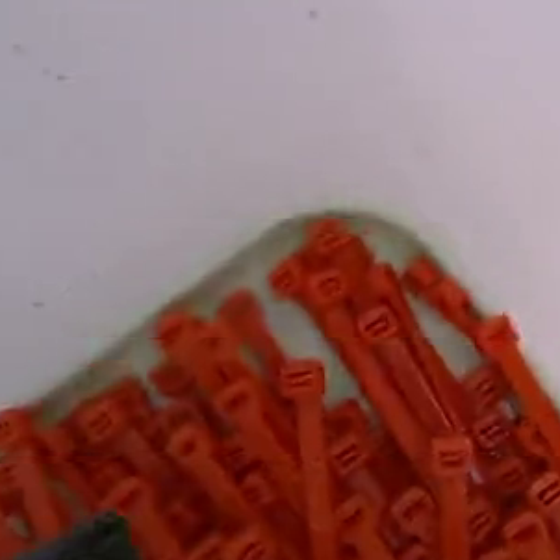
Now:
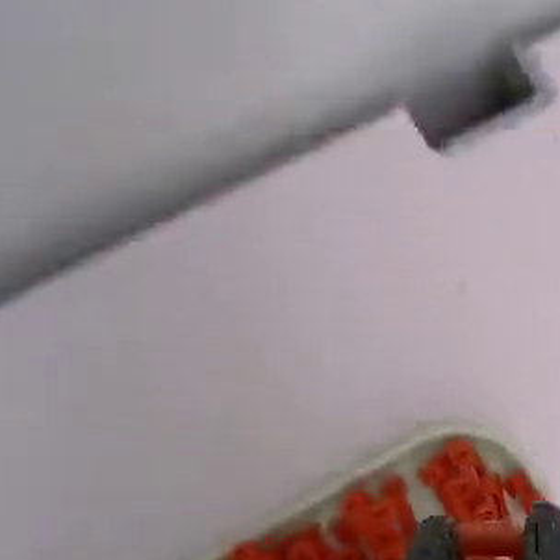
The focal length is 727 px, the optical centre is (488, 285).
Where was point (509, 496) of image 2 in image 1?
[410, 292]
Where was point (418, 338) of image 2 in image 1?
[255, 96]
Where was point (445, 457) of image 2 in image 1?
[309, 250]
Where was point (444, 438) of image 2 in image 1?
[306, 225]
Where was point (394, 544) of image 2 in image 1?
[239, 383]
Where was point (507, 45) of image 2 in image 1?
out of view
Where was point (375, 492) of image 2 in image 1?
[210, 317]
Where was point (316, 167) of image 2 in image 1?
out of view
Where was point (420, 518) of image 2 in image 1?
[285, 346]
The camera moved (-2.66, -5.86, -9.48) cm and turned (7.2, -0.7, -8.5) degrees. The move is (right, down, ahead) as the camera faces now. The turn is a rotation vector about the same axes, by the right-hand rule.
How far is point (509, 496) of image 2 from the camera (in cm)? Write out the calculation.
In image 1: (410, 292)
Lens distortion: small
Corrected for the turn = (410, 292) rotated by (-7.2, 0.7, 8.5) degrees = (411, 372)
Parallax in y = 372 - 496 = -124 px
Pixels from centre = 372 - 285 = 87 px
Depth = (focal length × move down - pixels from centre × move ahead) / parallax = (727 × (-5.86) - 87 × (-9.48)) / (-124) = (-4260.22 - (-824.76)) / (-124) = -3435.46 / (-124) = 27.7 cm
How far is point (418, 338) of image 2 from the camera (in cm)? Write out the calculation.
In image 1: (255, 96)
Lens distortion: small
Corrected for the turn = (255, 96) rotated by (-7.2, 0.7, 8.5) degrees = (294, 161)
Parallax in y = 161 - 338 = -177 px
Pixels from centre = 161 - 285 = -124 px
Depth = (focal length × move down - pixels from centre × move ahead) / parallax = (727 × (-5.86) - (-124) × (-9.48)) / (-177) = (-4260.22 - 1175.52) / (-177) = -5435.74 / (-177) = 30.7 cm
